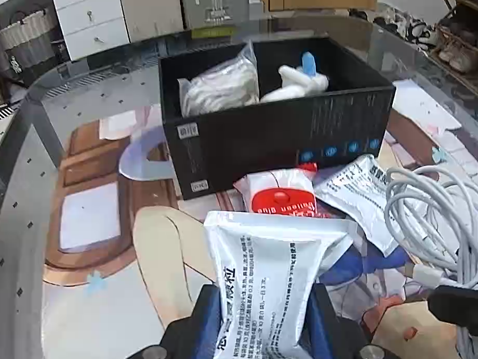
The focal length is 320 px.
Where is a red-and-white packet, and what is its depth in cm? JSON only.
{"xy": [273, 192], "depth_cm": 22.1}
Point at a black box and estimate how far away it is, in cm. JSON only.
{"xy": [328, 128], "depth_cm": 23.5}
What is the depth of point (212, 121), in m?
0.201
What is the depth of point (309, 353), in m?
0.109
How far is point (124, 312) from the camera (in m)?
0.187
